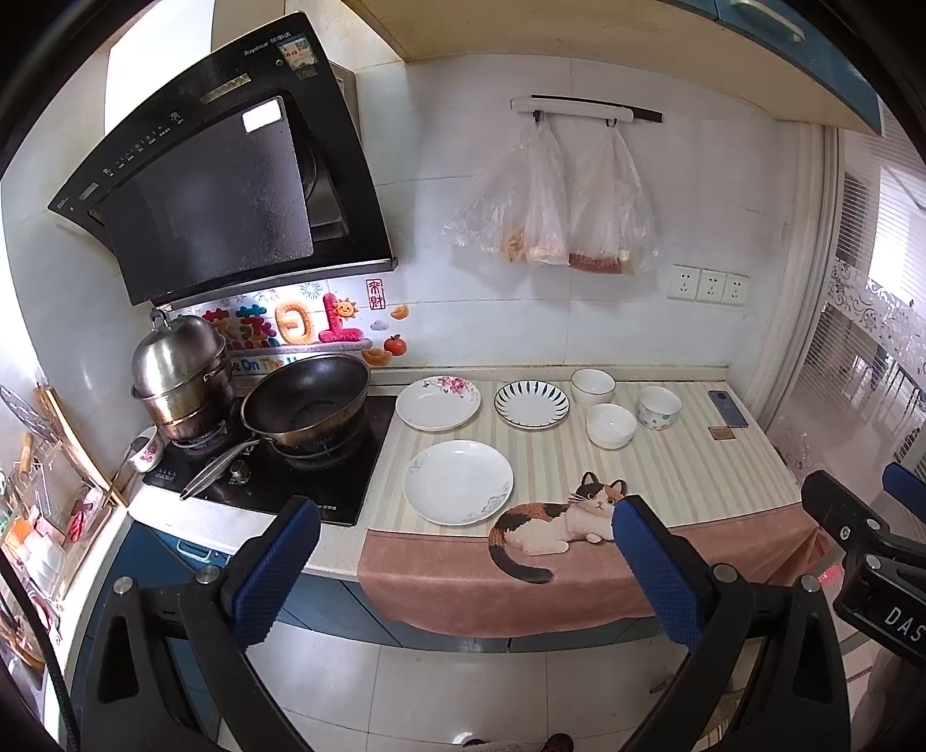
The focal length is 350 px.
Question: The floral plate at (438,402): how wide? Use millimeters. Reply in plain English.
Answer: Around 207 millimeters across.

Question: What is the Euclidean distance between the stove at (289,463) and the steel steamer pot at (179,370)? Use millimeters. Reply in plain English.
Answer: About 344 millimeters apart.

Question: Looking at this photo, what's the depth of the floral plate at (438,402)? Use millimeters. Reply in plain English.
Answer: About 870 millimeters.

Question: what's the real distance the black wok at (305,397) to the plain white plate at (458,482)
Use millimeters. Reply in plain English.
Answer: Roughly 415 millimeters in a straight line.

